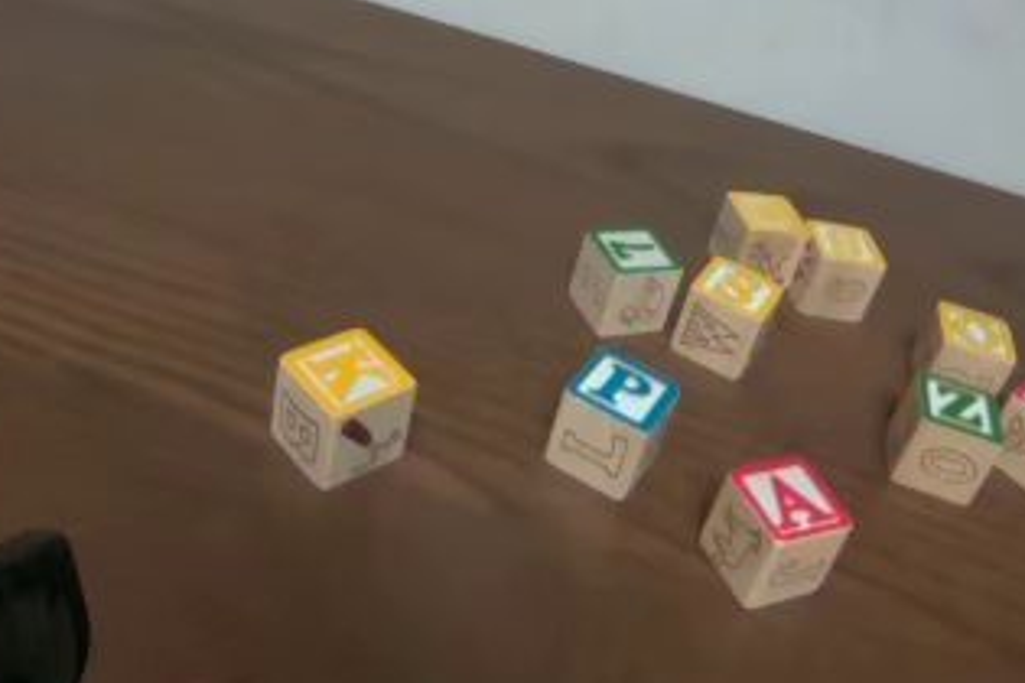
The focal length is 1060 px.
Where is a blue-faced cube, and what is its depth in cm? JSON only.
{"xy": [616, 398], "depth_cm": 32.7}
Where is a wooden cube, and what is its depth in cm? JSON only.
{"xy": [776, 531], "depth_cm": 29.8}
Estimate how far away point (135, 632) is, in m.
0.258
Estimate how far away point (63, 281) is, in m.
0.356
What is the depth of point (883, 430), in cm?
39.9
